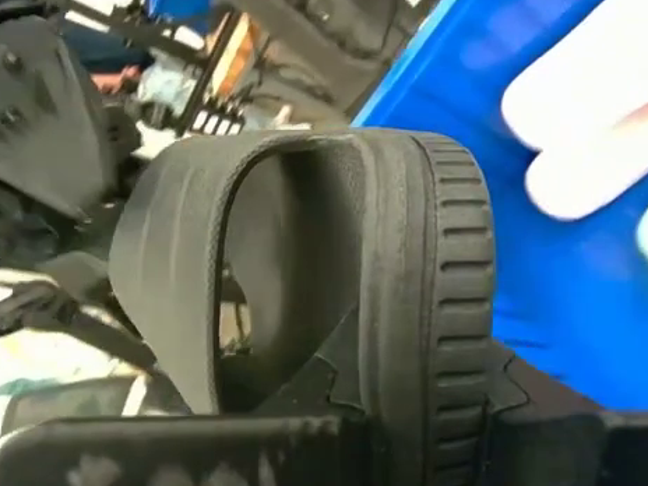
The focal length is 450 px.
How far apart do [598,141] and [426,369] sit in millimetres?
394

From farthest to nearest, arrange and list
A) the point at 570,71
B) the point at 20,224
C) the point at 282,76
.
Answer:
the point at 282,76, the point at 570,71, the point at 20,224

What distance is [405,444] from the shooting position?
0.209ft

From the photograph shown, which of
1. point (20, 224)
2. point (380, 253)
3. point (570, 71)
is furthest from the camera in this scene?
point (570, 71)

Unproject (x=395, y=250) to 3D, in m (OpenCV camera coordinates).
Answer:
(0.010, 0.001, 0.064)

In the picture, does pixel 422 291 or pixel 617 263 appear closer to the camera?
pixel 422 291

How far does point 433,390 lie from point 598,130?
13.72 inches

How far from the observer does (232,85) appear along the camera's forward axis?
1553 millimetres

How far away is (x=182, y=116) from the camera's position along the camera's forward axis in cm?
168.2

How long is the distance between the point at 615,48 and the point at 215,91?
4.728ft

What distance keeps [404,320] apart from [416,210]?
0.63 inches

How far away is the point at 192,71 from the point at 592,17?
5.161 ft

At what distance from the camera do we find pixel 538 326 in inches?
16.07

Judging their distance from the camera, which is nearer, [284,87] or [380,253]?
[380,253]

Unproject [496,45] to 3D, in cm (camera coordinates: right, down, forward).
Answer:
(13.6, -15.6, 34.4)

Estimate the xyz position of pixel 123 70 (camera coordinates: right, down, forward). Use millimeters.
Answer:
(-788, -684, 1867)

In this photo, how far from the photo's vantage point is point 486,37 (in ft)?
1.103

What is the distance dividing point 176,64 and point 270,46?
15.74 inches

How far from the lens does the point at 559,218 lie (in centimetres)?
40.2

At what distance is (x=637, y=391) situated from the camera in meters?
0.331

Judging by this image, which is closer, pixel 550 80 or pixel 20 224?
pixel 20 224

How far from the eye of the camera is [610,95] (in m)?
0.313

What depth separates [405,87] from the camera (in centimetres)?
34.8
